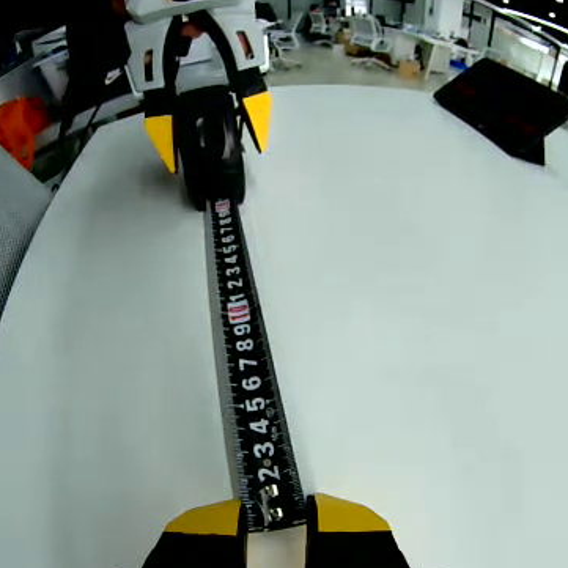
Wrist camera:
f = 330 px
In reality, the black tape measure is 2.6 cm wide.
In this image, the depth of the black tape measure is roughly 11.5 cm.
